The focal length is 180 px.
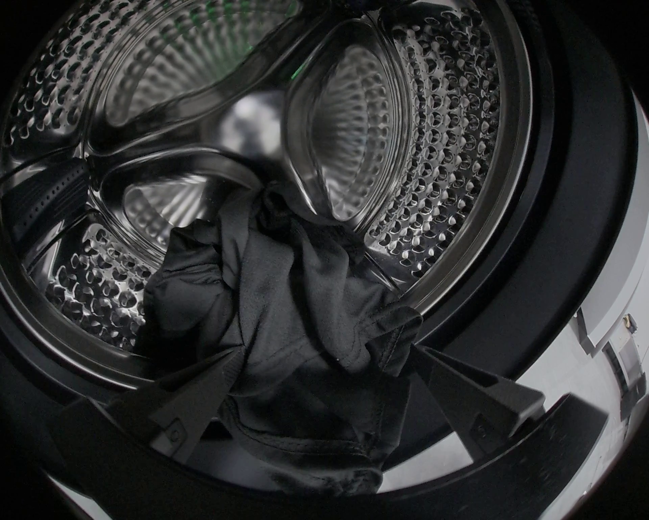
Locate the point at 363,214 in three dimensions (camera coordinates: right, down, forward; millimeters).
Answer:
(74, -83, 314)

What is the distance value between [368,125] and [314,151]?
0.109 metres

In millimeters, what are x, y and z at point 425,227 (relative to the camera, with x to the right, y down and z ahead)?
(142, -45, 224)

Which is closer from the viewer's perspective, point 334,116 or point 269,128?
point 269,128

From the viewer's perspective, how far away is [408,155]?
0.241 m

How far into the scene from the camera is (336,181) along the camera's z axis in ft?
0.855

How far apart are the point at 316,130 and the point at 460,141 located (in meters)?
0.183

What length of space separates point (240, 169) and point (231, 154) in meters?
0.021

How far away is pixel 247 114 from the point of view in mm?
149

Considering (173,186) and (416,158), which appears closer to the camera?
(173,186)

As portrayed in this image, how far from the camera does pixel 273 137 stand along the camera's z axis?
0.173 meters

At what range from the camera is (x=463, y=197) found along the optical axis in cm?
17.3

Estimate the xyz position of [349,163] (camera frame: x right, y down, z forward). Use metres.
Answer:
(0.041, -0.153, 0.256)

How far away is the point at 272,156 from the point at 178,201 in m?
0.142

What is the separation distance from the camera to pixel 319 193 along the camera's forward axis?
0.245 meters

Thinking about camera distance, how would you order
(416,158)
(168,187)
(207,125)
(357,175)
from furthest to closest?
(357,175) > (416,158) > (168,187) > (207,125)

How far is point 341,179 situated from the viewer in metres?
0.264

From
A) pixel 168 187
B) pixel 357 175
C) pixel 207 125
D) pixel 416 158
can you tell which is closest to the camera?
pixel 207 125

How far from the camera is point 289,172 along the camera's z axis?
0.204m

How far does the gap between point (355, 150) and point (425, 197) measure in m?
0.130

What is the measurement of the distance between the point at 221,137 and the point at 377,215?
26.1 cm

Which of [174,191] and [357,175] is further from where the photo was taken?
[357,175]

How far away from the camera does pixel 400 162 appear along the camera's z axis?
0.841 ft
